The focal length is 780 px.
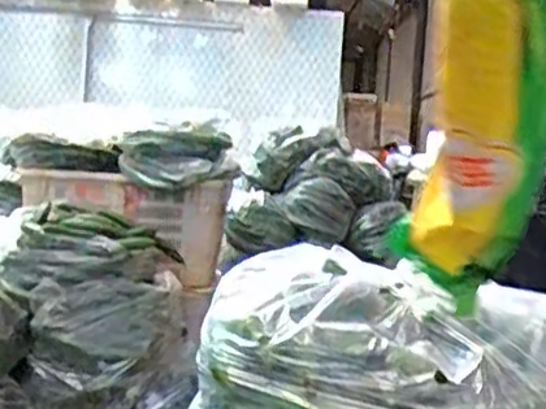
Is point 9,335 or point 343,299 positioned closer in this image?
point 343,299

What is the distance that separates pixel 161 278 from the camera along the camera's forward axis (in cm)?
193.9

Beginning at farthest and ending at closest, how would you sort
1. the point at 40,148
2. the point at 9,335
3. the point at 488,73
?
the point at 40,148
the point at 9,335
the point at 488,73

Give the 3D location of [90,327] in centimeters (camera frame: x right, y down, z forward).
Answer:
(-42.7, 28.9, 183.5)

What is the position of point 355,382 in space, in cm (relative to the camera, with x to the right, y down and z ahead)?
(7.6, 16.5, 71.8)

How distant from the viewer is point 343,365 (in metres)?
0.717

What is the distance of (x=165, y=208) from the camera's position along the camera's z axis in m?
2.167

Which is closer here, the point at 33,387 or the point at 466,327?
the point at 466,327

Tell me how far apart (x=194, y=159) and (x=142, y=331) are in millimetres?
531

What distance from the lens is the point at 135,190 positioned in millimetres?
2211

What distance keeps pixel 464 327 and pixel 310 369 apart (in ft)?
0.548

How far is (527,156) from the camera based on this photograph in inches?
10.77

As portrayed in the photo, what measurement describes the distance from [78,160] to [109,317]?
59.2 cm

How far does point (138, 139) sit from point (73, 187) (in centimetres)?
22.6

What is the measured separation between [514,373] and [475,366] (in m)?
0.040

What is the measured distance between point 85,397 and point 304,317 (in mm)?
1229

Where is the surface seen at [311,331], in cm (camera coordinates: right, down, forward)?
(3.6, 12.0, 73.1)

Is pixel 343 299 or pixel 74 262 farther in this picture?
pixel 74 262

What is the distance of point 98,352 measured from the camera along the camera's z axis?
1.828 m

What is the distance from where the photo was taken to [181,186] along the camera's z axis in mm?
2165

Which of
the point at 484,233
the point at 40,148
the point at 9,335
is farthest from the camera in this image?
the point at 40,148

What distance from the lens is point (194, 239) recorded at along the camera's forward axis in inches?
85.11

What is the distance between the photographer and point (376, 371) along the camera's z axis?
71.2 cm
